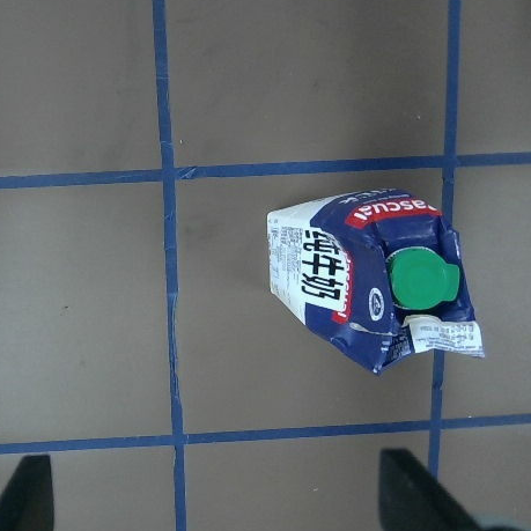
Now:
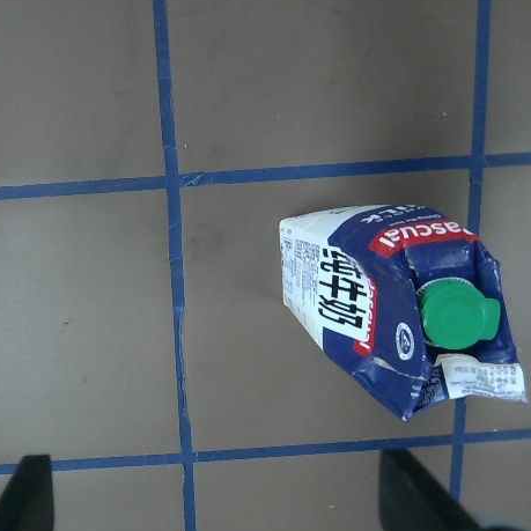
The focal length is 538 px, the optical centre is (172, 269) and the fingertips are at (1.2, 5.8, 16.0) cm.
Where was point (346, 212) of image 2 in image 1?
[327, 199]
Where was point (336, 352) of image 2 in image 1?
[316, 323]
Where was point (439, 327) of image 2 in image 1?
[406, 289]
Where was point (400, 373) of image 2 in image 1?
[372, 332]
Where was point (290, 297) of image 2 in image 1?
[277, 283]
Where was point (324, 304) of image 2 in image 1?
[306, 281]
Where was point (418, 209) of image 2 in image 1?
[390, 191]
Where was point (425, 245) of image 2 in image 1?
[394, 219]
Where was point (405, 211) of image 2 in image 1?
[378, 192]
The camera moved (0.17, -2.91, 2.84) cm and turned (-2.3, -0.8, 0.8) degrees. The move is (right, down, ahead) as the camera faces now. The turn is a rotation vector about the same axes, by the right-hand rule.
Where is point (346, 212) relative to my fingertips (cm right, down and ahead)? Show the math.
Same point in image 1: (327, 199)
Lens distortion: small
Corrected for the turn = (327, 199) rotated by (2.3, 0.8, -0.8) degrees = (335, 174)
Disparity in y = 174 − 212 = -38 px
Pixels from centre = 174 − 269 = -95 px
Depth = (focal length × move down − pixels from centre × move ahead) / disparity = (538 × (-2.91) − (-95) × 2.84) / (-38) = (-1565.58 − (-269.8)) / (-38) = -1295.78 / (-38) = 34.1 cm
Right of the camera = (x − centre x) × depth / focal length = (346 − 172) × 34.1 / 538 = 11.0 cm
Down from the camera = (y − centre y) × depth / focal length = (212 − 269) × 34.1 / 538 = -3.6 cm
From the fingertips = (right, down, depth) − fingertips = (11.0, -3.6, 34.1) − (1.2, 5.8, 16.0) = (9.8, -9.4, 18.1) cm
Between the fingers? no
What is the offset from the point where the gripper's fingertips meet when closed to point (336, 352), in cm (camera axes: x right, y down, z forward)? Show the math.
Same point in image 1: (316, 323)
Lens distortion: small
Corrected for the turn = (316, 323) rotated by (2.3, 0.8, -0.8) degrees = (324, 299)
Disparity in y = 299 − 352 = -53 px
Pixels from centre = 299 − 269 = 30 px
Depth = (focal length × move down − pixels from centre × move ahead) / disparity = (538 × (-2.91) − 30 × 2.84) / (-53) = (-1565.58 − 85.2) / (-53) = -1650.78 / (-53) = 31.1 cm
Right of the camera = (x − centre x) × depth / focal length = (336 − 172) × 31.1 / 538 = 9.5 cm
Down from the camera = (y − centre y) × depth / focal length = (352 − 269) × 31.1 / 538 = 4.8 cm
From the fingertips = (right, down, depth) − fingertips = (9.5, 4.8, 31.1) − (1.2, 5.8, 16.0) = (8.3, -1.0, 15.1) cm
Between the fingers? no
